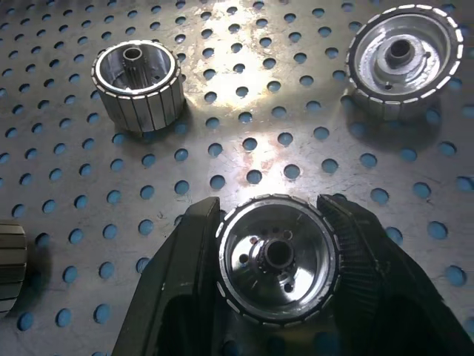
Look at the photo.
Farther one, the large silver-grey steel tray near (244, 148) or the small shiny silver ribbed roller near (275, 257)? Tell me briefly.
The large silver-grey steel tray, I'd say.
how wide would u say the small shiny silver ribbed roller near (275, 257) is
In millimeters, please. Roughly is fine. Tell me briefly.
It's about 37 mm across.
